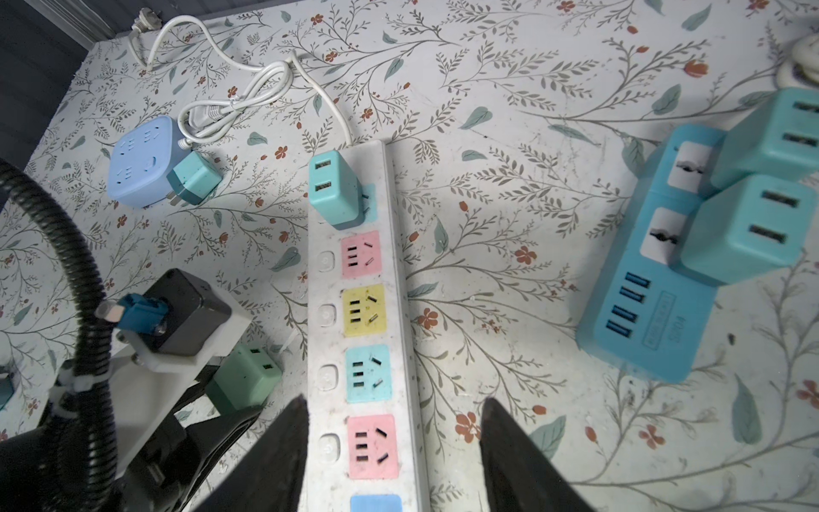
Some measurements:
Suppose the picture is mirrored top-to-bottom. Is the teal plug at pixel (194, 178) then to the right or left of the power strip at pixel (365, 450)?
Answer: left
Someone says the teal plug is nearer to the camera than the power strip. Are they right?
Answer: no
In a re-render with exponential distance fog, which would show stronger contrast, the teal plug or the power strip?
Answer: the power strip
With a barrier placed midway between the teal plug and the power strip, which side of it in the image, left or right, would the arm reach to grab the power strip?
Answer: right
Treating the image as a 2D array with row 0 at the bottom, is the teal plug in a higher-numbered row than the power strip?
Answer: yes
